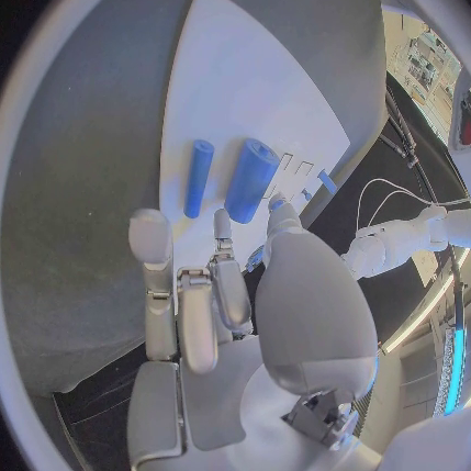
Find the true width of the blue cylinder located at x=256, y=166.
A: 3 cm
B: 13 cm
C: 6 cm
A
